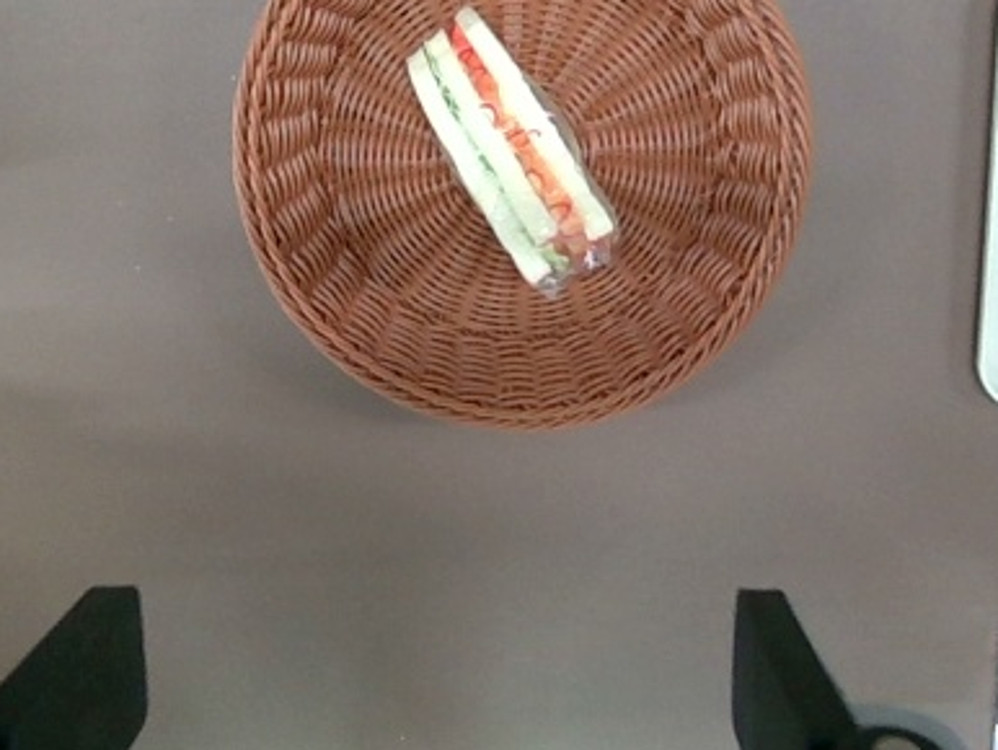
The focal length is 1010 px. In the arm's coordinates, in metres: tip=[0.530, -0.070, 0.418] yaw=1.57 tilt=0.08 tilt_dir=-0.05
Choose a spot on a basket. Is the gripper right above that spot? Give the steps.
Basket: at (352, 324)
Going straight down, the gripper lands at: (493, 230)
Error right in the image ≈ -0.079 m
Error up in the image ≈ -0.065 m
Image right, in the arm's axes = (cos(yaw), sin(yaw)) = (cos(1.57), sin(1.57)) = (0.001, 1.000)
Image up, in the arm's axes = (-sin(yaw), cos(yaw)) = (-1.000, 0.001)
Move = error right × image right + error up × image up = -0.079 × (0.001, 1.000) + (-0.065) × (-1.000, 0.001) = (0.065, -0.079) m
Goal = tip + move = (0.530, -0.070) + (0.065, -0.079) = (0.595, -0.149) m
Length of the move = √(0.065² + (-0.079)²) = 0.102 m
Lined up (within 0.02 m)? 0.102 ≥ 0.02, so no
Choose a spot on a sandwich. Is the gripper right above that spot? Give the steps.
Sandwich: at (513, 151)
Going straight down, the gripper lands at: (493, 230)
Error right in the image ≈ 0.009 m
Error up in the image ≈ 0.035 m
Image right, in the arm's axes = (cos(yaw), sin(yaw)) = (cos(1.57), sin(1.57)) = (0.001, 1.000)
Image up, in the arm's axes = (-sin(yaw), cos(yaw)) = (-1.000, 0.001)
Move = error right × image right + error up × image up = 0.009 × (0.001, 1.000) + 0.035 × (-1.000, 0.001) = (-0.035, 0.009) m
Goal = tip + move = (0.530, -0.070) + (-0.035, 0.009) = (0.495, -0.061) m
Length of the move = √((-0.035)² + 0.009²) = 0.036 m
Lined up (within 0.02 m)? 0.036 ≥ 0.02, so no
